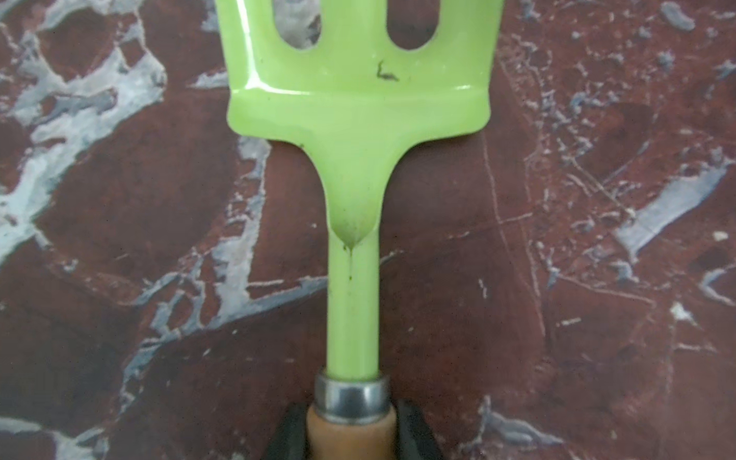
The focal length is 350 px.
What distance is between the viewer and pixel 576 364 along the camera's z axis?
102 mm

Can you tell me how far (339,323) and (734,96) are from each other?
122mm

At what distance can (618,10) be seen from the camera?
101 mm

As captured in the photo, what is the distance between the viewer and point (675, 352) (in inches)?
3.97

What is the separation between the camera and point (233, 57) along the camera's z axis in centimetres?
9.0

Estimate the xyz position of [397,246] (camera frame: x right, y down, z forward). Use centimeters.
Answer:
(0.8, 0.4, 10.2)

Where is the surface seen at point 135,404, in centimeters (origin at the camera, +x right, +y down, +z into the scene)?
(-7.1, 5.0, 10.5)

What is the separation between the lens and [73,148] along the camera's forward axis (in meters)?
0.105

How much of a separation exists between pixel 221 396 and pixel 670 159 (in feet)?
0.470

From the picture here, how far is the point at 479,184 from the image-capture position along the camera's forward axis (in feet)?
0.334

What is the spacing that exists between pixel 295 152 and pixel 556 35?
8.1 centimetres

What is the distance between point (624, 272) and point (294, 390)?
3.87 inches

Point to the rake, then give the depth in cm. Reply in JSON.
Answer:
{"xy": [357, 85], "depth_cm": 9.1}

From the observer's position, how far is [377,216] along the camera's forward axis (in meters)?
0.090

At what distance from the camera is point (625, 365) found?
101 mm
